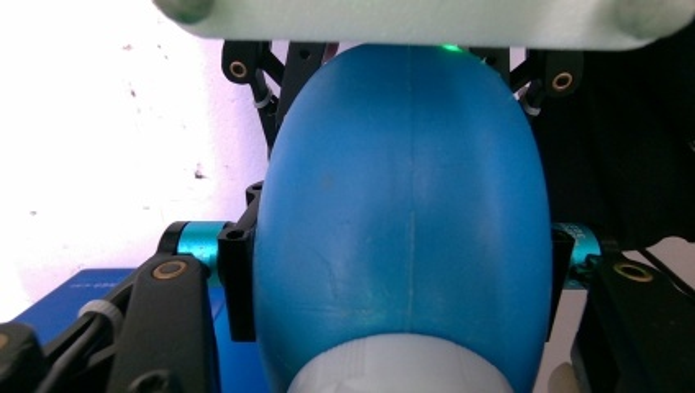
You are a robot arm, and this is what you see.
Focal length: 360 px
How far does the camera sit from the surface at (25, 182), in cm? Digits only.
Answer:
29.2
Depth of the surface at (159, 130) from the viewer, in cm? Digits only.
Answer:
27.2
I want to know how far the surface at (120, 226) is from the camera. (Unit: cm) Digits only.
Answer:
30.4
